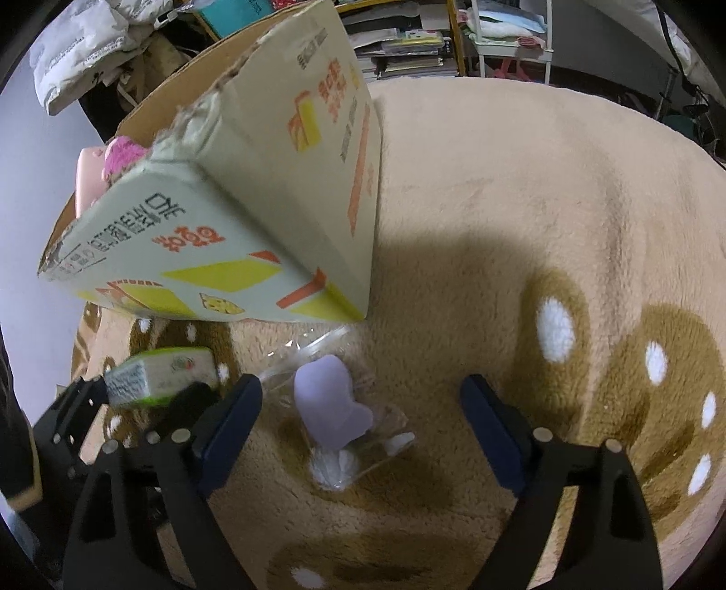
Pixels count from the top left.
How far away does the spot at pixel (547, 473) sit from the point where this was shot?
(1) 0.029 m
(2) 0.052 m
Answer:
2
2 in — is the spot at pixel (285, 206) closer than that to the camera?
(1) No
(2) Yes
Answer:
1
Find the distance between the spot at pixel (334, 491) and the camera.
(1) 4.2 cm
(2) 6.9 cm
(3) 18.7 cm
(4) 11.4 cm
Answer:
4
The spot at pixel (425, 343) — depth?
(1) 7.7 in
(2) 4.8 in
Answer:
2
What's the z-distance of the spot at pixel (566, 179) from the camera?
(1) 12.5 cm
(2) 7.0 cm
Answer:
1
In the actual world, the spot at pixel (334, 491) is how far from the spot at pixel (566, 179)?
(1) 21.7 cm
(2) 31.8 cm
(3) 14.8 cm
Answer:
1
